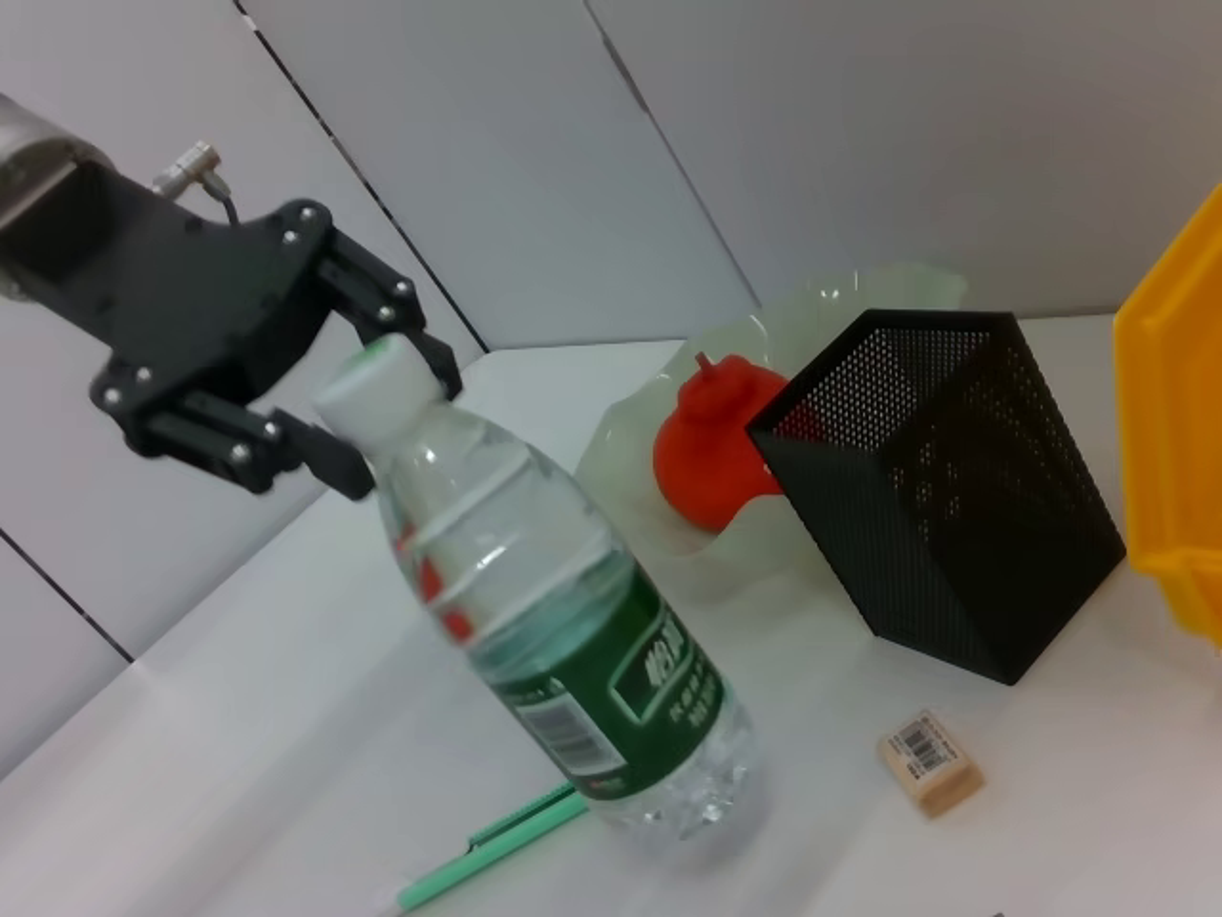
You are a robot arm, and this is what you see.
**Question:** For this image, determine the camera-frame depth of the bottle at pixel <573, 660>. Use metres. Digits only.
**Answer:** 0.349

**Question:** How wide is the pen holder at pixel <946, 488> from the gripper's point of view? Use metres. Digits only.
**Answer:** 0.098

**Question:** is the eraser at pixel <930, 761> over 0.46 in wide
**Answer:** Yes.

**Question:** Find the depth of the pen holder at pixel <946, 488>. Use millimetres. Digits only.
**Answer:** 377

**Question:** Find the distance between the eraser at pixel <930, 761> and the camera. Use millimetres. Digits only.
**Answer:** 383

